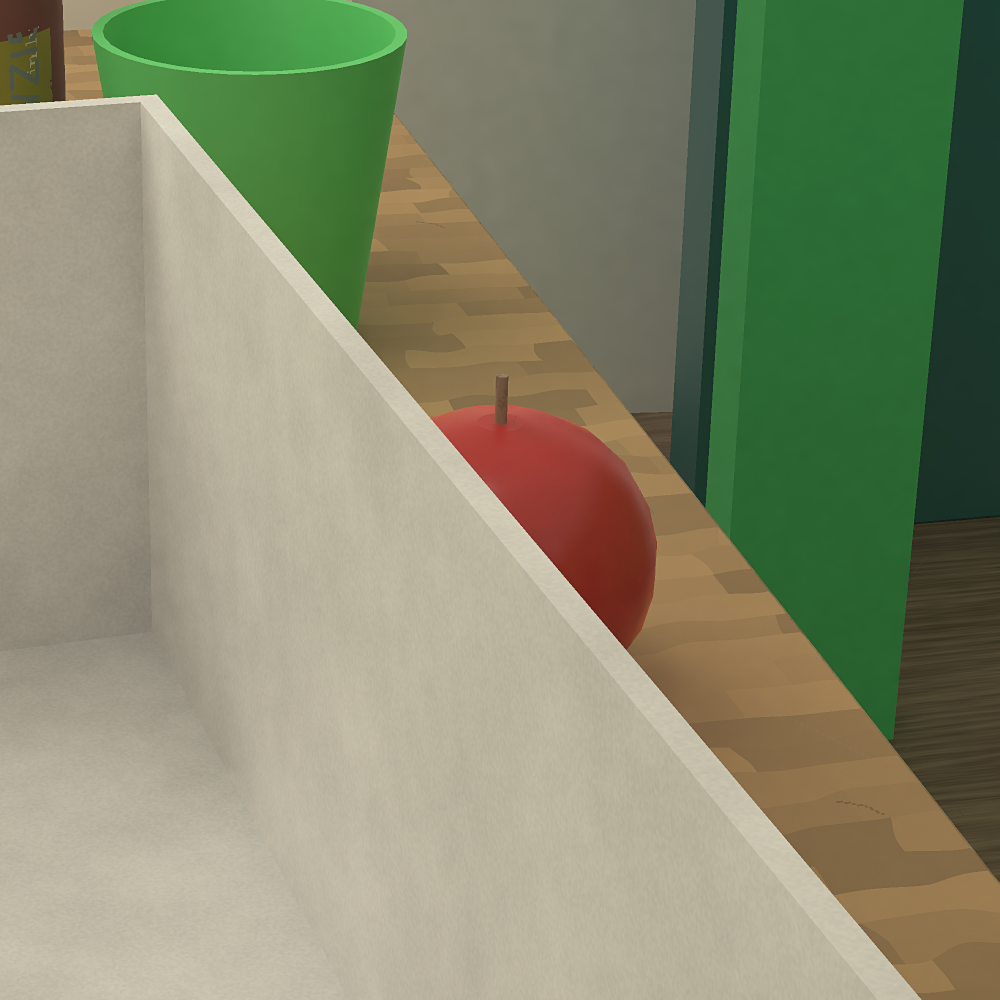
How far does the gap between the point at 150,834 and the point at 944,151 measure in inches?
65.01

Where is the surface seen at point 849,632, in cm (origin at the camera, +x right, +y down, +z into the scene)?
(27.1, 10.3, 227.0)

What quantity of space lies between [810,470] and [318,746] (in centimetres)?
172.3

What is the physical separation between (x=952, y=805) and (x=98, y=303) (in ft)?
5.65

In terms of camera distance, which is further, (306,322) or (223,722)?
(223,722)

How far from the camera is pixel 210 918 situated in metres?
0.52

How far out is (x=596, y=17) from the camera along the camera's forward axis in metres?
2.76

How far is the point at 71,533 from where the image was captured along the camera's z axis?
23.98 inches

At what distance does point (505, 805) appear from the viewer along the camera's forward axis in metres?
0.41

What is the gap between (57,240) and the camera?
1.911 ft

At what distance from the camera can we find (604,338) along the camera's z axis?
9.510 ft

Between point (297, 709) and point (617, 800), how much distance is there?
157 mm

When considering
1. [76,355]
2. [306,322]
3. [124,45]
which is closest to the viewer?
[306,322]

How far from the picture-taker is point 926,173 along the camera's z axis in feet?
6.97

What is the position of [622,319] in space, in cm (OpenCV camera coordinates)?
(12.1, -17.9, 289.3)

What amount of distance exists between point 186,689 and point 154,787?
0.04 metres

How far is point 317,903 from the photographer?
1.687ft

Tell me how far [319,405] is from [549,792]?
0.358ft

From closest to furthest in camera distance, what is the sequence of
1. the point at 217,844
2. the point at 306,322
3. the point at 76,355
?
the point at 306,322 < the point at 217,844 < the point at 76,355

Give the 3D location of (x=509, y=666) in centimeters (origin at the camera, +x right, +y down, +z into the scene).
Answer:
(0.1, 2.3, 39.8)

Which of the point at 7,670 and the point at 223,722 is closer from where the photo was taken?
the point at 223,722

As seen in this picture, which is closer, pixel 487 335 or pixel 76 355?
pixel 76 355

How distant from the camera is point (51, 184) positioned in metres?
0.58
